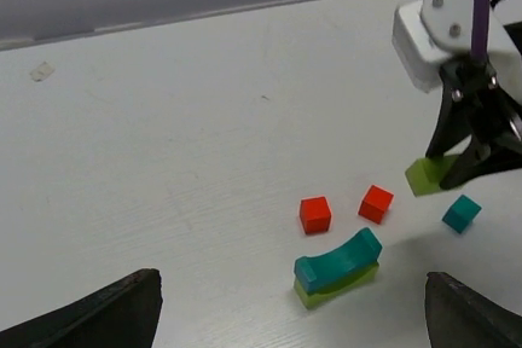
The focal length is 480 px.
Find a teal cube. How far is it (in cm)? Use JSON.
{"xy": [463, 212], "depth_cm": 48.0}
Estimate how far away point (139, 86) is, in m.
0.564
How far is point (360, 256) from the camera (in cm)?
42.3
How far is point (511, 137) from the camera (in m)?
0.273
